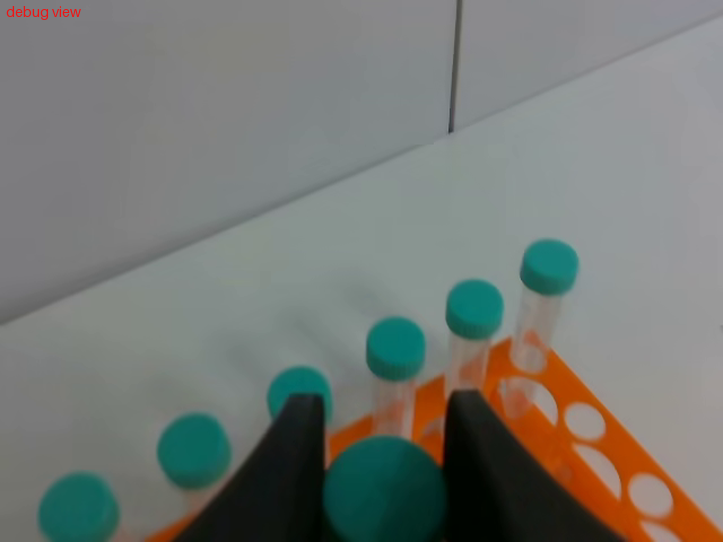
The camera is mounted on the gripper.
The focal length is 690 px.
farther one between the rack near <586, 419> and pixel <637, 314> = pixel <637, 314>
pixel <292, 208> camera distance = 20 inches
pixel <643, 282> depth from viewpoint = 18 inches
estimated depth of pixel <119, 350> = 16 inches
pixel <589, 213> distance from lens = 20 inches
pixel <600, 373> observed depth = 16 inches
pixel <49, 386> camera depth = 15 inches
